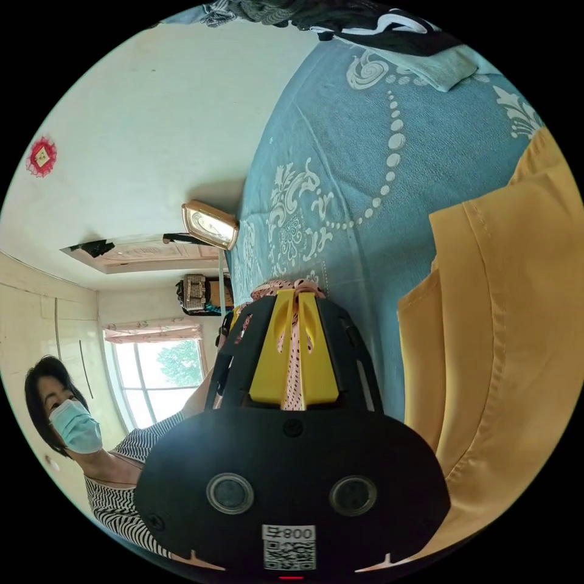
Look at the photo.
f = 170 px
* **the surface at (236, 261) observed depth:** 107.7 cm
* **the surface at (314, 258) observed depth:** 26.9 cm
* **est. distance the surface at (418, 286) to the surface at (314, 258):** 19.6 cm
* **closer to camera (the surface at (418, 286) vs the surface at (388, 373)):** the surface at (418, 286)
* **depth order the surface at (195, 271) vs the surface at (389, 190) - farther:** the surface at (195, 271)
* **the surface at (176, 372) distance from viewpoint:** 303.3 cm
